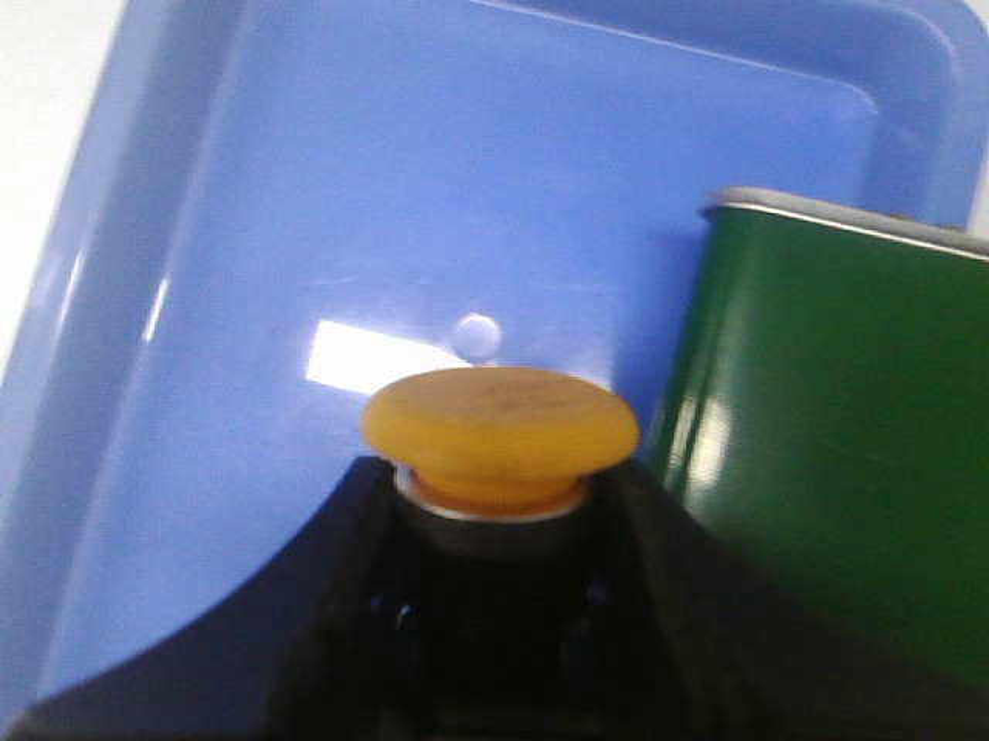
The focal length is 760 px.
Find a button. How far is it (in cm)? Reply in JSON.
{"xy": [496, 440], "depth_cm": 10.0}
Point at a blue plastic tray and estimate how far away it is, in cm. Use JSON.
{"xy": [331, 199], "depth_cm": 25.8}
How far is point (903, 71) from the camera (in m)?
0.24
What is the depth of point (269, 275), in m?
0.26
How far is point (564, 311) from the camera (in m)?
0.25
